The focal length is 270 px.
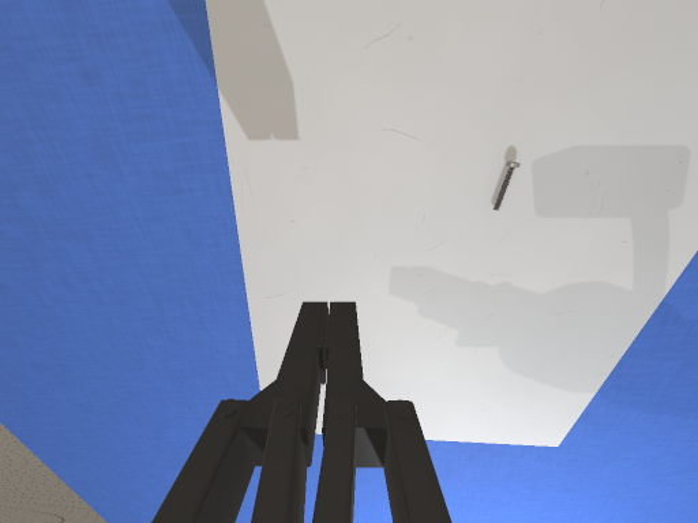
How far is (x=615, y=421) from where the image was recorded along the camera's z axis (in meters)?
0.236

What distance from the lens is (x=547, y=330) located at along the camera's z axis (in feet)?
0.623

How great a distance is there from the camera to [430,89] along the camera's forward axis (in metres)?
0.126

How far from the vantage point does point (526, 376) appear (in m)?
0.211

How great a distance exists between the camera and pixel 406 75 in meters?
0.124

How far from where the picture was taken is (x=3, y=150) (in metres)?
0.143

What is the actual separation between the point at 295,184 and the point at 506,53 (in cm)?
11.4

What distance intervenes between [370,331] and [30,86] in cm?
22.3

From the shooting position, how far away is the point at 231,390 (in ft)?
0.744

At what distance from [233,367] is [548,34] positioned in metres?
0.270

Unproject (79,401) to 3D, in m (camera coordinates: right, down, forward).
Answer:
(-0.235, 0.122, 0.237)

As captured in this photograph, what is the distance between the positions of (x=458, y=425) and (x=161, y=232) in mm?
277

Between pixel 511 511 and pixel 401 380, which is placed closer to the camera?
pixel 401 380

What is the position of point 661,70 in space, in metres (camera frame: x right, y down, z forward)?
(0.139, -0.085, 0.121)

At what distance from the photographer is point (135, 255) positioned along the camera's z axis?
17.0 cm

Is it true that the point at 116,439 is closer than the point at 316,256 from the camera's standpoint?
No

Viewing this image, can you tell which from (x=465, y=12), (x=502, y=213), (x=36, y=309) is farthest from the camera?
(x=36, y=309)
